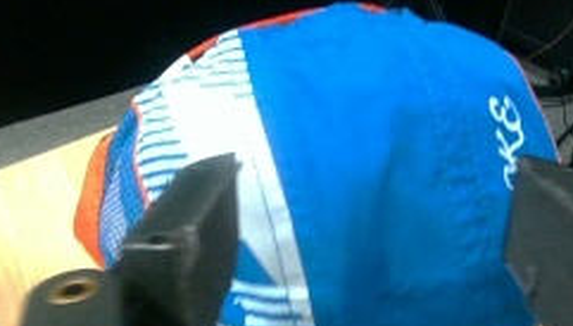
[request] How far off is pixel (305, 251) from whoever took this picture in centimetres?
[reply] 12.5 centimeters.
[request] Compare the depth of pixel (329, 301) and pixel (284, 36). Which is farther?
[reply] Pixel (284, 36).
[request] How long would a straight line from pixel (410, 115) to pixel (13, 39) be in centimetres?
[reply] 120.4 centimeters.
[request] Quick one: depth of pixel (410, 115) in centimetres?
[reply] 13.4 centimeters.
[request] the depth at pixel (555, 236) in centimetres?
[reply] 8.1 centimeters.
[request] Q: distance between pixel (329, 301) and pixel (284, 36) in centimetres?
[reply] 7.5 centimeters.
